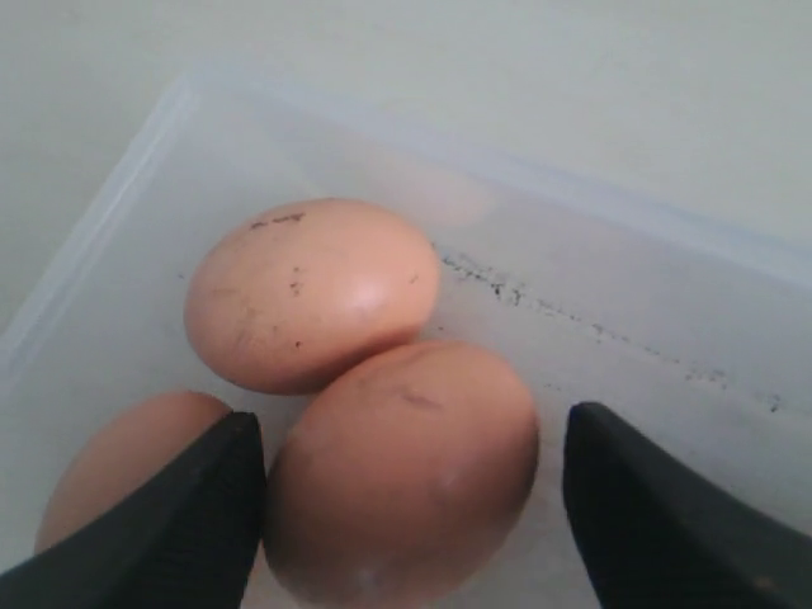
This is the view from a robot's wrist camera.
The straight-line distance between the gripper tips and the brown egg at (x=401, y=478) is 2 centimetres.
